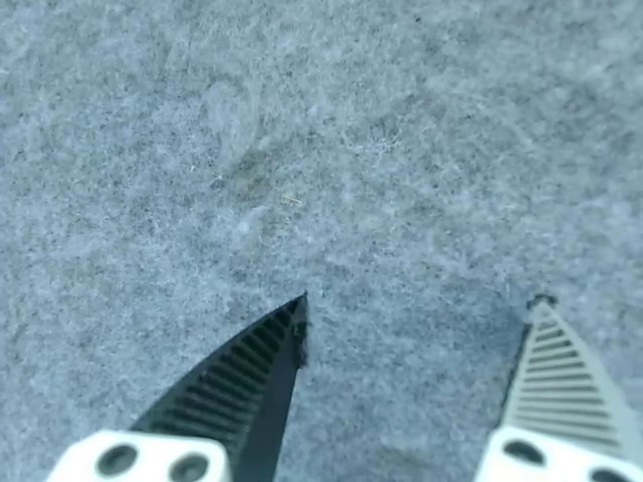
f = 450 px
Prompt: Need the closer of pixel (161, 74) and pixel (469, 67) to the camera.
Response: pixel (469, 67)

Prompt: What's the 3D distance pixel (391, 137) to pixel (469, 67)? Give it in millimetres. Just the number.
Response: 28

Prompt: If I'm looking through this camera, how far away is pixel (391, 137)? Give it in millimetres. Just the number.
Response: 131

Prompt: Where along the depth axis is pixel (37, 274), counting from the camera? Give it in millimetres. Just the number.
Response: 171

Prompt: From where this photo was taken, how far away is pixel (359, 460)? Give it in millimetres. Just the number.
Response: 131

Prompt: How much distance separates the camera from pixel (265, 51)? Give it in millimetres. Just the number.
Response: 145

